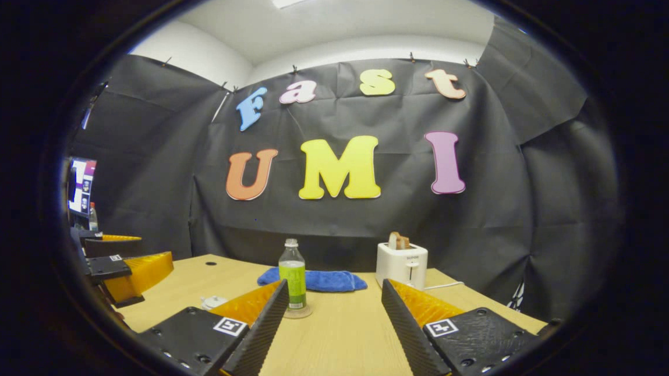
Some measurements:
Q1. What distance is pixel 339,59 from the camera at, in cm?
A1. 114.9 cm

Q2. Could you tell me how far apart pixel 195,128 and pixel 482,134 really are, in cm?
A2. 177.5 cm

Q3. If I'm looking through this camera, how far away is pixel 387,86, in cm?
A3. 87.9 cm

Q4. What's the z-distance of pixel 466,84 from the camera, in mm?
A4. 703 mm

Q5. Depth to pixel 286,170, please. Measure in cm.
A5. 86.2 cm

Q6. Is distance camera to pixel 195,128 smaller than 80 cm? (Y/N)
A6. N

